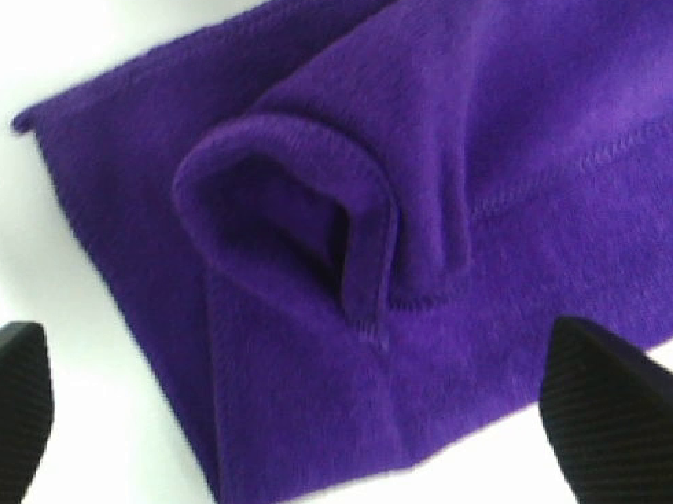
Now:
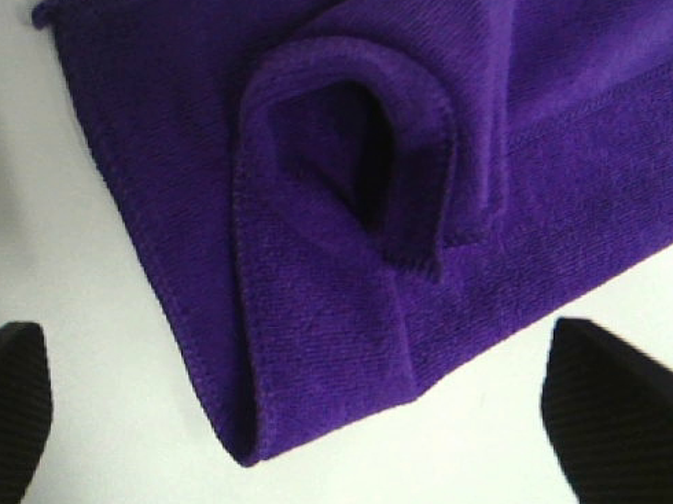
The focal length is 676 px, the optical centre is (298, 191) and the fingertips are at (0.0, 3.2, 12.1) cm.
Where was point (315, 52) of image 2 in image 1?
[228, 131]
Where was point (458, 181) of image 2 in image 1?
[403, 244]
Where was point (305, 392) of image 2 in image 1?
[270, 453]
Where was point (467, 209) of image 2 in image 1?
[425, 270]
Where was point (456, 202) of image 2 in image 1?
[410, 264]
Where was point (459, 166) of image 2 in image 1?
[401, 229]
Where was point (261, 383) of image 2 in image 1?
[225, 444]
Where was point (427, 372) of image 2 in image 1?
[424, 441]
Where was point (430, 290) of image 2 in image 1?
[431, 355]
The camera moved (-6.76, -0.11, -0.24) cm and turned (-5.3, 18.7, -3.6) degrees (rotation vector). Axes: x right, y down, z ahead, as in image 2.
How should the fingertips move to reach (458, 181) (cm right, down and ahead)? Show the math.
Match in image 1: (403, 244)
Lens distortion: small
With the camera's turn undone = (403, 244) rotated by (5.3, -18.7, 3.6) degrees = (179, 180)
Disparity in x = 179 - 458 = -279 px
Pixels from centre = 179 - 298 = -119 px
Depth = (focal length * move right - pixels from centre * move ahead) / disparity = (676 * (-6.76) - (-119) * (-0.24)) / (-279) = (-4569.76 - 28.56) / (-279) = -4598.32 / (-279) = 16.5 cm
Right of the camera = (x - centre x) * depth / focal length = (458 - 298) * 16.5 / 676 = 3.9 cm
Down from the camera = (y - centre y) * depth / focal length = (181 - 191) * 16.5 / 676 = -0.2 cm
From the fingertips = (right, down, depth) - fingertips = (3.9, -0.2, 16.5) - (0.0, 3.2, 12.1) = (3.9, -3.4, 4.4) cm
Is that point where the fingertips would close? no
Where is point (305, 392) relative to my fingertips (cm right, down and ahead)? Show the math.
Match in image 1: (270, 453)
Lens distortion: small
With the camera's turn undone = (270, 453) rotated by (5.3, -18.7, 3.6) degrees = (27, 390)
Disparity in x = 27 - 305 = -278 px
Pixels from centre = 27 - 298 = -271 px
Depth = (focal length * move right - pixels from centre * move ahead) / disparity = (676 * (-6.76) - (-271) * (-0.24)) / (-278) = (-4569.76 - 65.04) / (-278) = -4634.8 / (-278) = 16.7 cm
Right of the camera = (x - centre x) * depth / focal length = (305 - 298) * 16.7 / 676 = 0.2 cm
Down from the camera = (y - centre y) * depth / focal length = (392 - 191) * 16.7 / 676 = 5.0 cm
From the fingertips = (right, down, depth) - fingertips = (0.2, 5.0, 16.7) - (0.0, 3.2, 12.1) = (0.2, 1.8, 4.6) cm
Is that point where the fingertips would close? no
